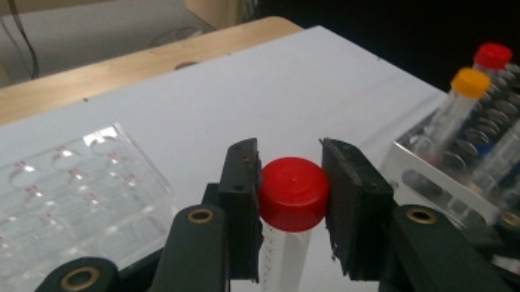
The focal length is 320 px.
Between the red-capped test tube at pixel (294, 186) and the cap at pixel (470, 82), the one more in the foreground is the red-capped test tube.
